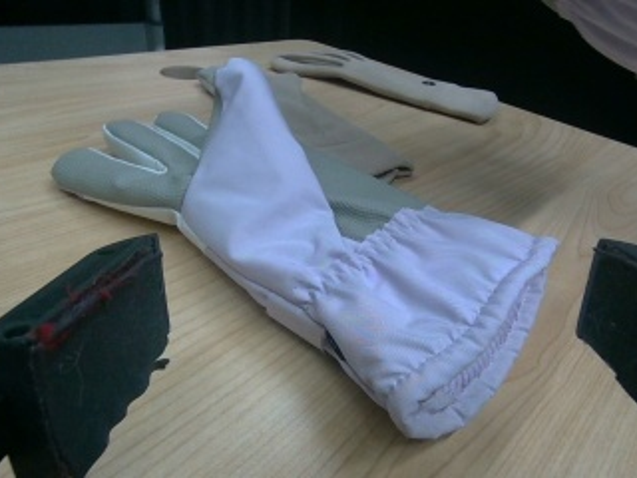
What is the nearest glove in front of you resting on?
It is resting on the table.
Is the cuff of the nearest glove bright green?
No, the cuff of the nearest glove is pale lilac.
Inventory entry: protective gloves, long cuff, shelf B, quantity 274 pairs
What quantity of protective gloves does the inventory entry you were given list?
274 pairs
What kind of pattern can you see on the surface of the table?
The table has a light wood-grain pattern.
Verify: the surface at (200, 283) has smaller depth from the camera than the surface at (369, 325).
no
